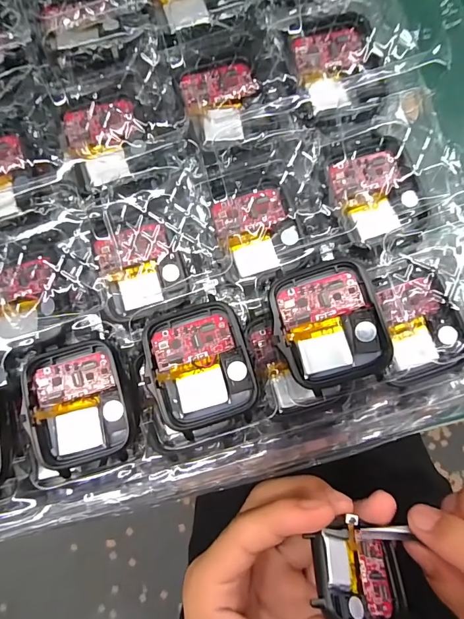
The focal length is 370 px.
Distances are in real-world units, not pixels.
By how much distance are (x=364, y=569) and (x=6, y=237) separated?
0.675ft

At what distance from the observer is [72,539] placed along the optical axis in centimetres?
90.7

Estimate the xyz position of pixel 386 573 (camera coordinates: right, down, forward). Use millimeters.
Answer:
(68, 116, 164)

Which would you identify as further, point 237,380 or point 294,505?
point 294,505

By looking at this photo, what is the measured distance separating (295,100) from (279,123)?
0.46 inches

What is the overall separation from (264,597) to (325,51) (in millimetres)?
262

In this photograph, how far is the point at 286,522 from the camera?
0.16 metres

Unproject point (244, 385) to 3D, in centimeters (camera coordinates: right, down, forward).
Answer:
(0.5, 2.8, 13.7)

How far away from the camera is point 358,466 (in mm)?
371

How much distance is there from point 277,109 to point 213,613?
0.741ft

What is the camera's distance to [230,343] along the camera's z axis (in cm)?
14.3

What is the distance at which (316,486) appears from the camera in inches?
7.08

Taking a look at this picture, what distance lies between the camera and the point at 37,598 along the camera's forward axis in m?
0.87

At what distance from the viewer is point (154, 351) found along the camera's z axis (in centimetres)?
14.2

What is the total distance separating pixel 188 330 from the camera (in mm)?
143

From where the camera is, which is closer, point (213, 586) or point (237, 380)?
point (237, 380)

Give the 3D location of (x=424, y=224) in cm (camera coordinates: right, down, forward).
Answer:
(7.8, -3.5, 15.1)

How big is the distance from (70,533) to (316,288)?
1038mm

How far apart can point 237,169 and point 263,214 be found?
0.02m

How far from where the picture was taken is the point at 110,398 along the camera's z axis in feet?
0.46
